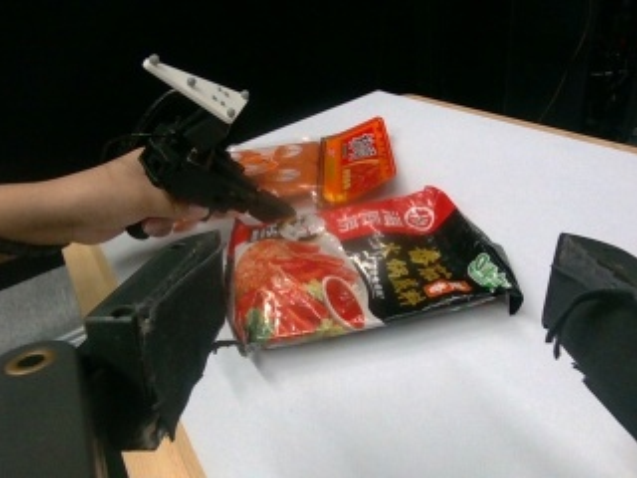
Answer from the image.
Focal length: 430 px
Operator: please estimate depth for the surface at (72, 208)
1) 35.7 cm 2) 59.8 cm 3) 12.7 cm 4) 21.3 cm
Robot: 1)
Operator: I'm wondering how far the surface at (556, 154) is from the surface at (72, 208).
1) 10.8 cm 2) 48.1 cm 3) 29.2 cm 4) 17.8 cm
Robot: 2)
Operator: What depth would a depth sensor at the camera report for the surface at (365, 297)?
1) 56.2 cm 2) 30.2 cm
Robot: 2)
Operator: What's the z-distance of the surface at (608, 68) from the camera?
1) 643.9 cm 2) 316.4 cm 3) 155.5 cm
Robot: 3)
Operator: How far back from the lens is the surface at (556, 154)?
1) 78.0 cm 2) 46.8 cm 3) 129.9 cm
Robot: 2)
Operator: How far does the surface at (562, 152) lie from the point of view of this shot?
1) 47.1 cm 2) 11.3 cm 3) 23.1 cm
Robot: 1)
Operator: Which of the surface at (70, 321) and the surface at (186, 425) is at the front, depth-wise?
1) the surface at (186, 425) 2) the surface at (70, 321)
Robot: 1)
Operator: Please estimate how far the surface at (70, 321) lies from the surface at (562, 152).
1) 92.6 cm 2) 144.9 cm
Robot: 2)
